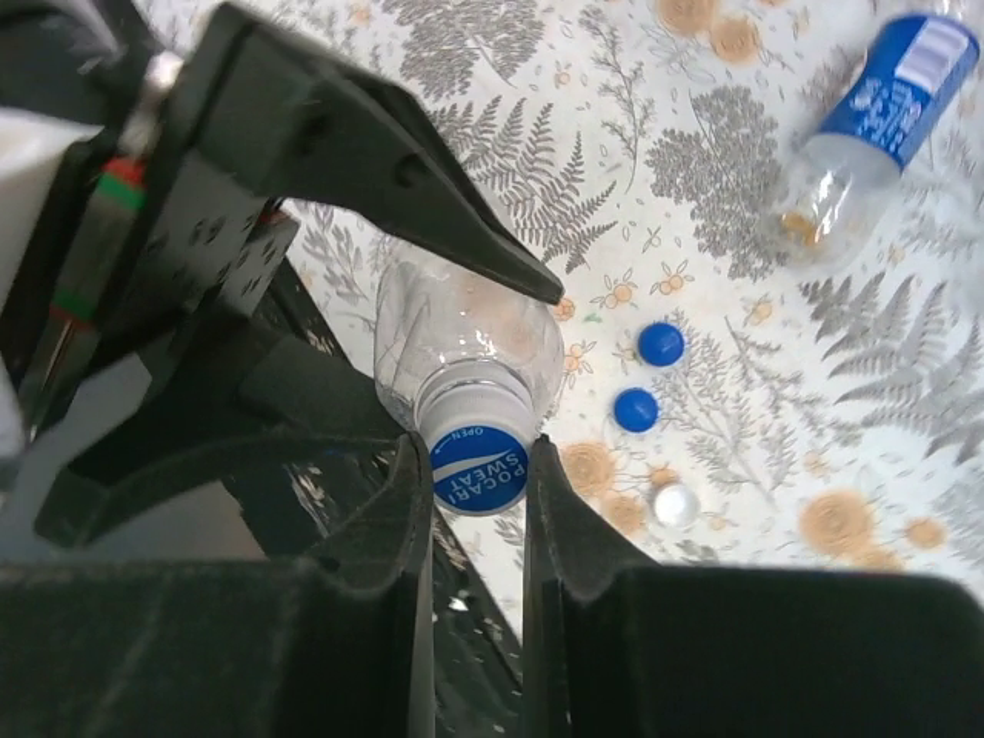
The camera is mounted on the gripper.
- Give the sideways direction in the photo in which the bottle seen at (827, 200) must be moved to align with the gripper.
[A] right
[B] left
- B
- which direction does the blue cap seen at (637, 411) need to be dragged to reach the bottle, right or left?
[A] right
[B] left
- A
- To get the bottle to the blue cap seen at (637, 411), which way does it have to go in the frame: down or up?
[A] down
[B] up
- A
